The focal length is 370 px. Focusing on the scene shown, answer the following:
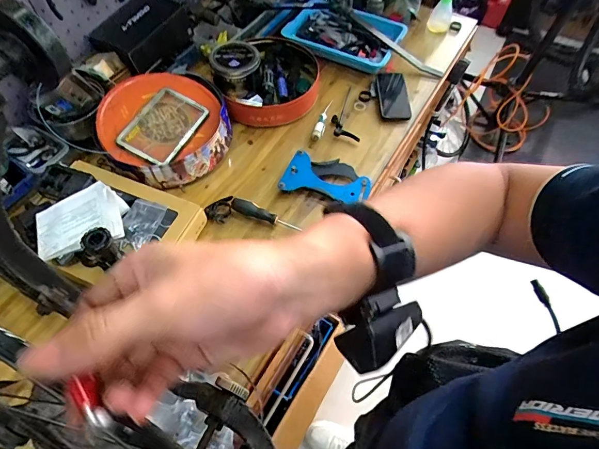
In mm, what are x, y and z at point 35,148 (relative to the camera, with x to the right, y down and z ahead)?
(-615, -177, 860)

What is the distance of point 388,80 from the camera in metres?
1.00

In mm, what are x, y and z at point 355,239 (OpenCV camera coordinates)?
(34, 9, 223)

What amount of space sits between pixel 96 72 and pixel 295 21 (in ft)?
1.81

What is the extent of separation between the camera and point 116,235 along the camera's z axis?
659mm

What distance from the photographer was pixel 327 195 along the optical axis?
0.83 metres

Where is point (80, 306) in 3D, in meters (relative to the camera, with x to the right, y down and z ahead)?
(-0.122, 0.046, 0.205)

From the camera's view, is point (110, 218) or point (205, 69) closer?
point (110, 218)

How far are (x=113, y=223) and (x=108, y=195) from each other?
61mm

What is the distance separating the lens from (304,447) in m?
1.22

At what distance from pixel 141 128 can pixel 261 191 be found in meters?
0.30

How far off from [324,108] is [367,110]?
120mm

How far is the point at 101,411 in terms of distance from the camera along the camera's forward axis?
165mm

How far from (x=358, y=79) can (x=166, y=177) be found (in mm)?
600

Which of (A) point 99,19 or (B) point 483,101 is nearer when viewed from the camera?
(A) point 99,19

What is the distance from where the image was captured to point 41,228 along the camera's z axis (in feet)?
2.19

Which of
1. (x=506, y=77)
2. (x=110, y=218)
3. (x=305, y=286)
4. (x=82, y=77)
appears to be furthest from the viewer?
(x=506, y=77)

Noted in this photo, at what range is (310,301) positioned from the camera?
207 millimetres

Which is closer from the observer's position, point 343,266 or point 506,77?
point 343,266

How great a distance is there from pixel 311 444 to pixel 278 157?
962 mm

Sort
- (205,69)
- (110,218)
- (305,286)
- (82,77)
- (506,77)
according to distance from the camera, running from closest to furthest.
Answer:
(305,286) < (110,218) < (82,77) < (205,69) < (506,77)

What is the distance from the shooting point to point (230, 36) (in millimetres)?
1033

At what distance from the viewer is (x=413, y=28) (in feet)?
4.00
